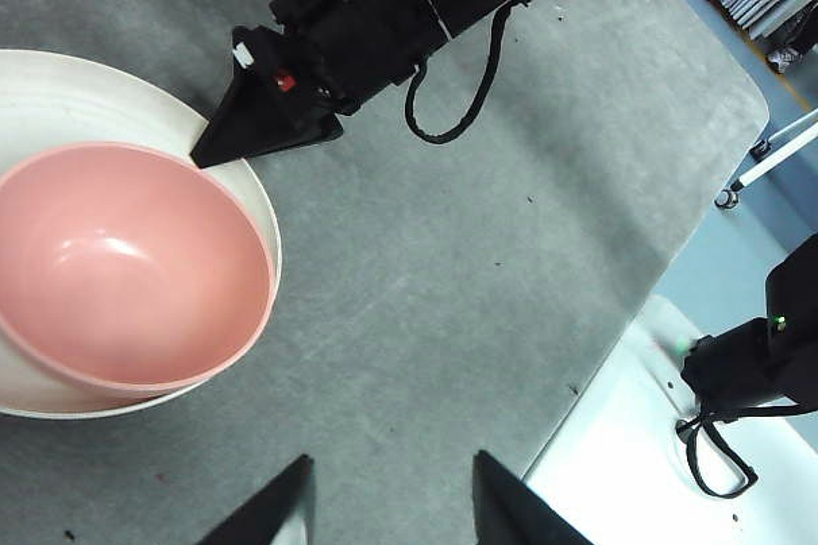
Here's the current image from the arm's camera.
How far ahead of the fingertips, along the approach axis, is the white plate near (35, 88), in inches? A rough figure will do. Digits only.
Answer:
9
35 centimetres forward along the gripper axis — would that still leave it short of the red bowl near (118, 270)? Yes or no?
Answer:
no
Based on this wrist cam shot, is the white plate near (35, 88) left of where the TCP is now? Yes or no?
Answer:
yes
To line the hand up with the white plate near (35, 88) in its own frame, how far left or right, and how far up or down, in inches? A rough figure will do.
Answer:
7 to the left / 3 up
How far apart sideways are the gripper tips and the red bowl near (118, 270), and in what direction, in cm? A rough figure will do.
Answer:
14 to the left
